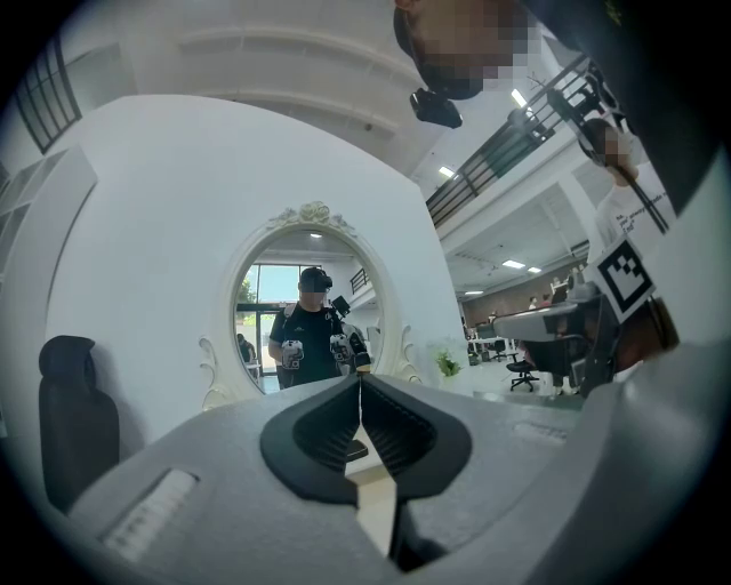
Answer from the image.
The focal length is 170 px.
Q: Tell which is farther away: the spot at (233, 367) or the spot at (450, 299). Return JSON.
A: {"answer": "spot at (450, 299)"}
Q: Determine whether the spot at (259, 304) or the spot at (241, 392) is closer to the camera. Return JSON.
A: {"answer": "spot at (241, 392)"}
Q: I want to know how far the spot at (263, 166) is from the camera. Measure in millimeters. Return JSON.
A: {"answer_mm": 562}
Q: How far from the camera would you say the spot at (342, 278) is? Measure in millimeters. Return JSON.
A: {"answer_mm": 589}
Q: Guess how far the spot at (223, 321) is from the lens. Measure in millimeters. Return JSON.
A: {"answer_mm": 357}
Q: how far is the spot at (342, 278) from the spot at (263, 166) in real life
Measure in millimeters. Return JSON.
A: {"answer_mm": 583}
Q: Please compute the straight-line distance between the spot at (259, 304) and the spot at (223, 321). Measure in millimeters. Return JSON.
A: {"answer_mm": 115}
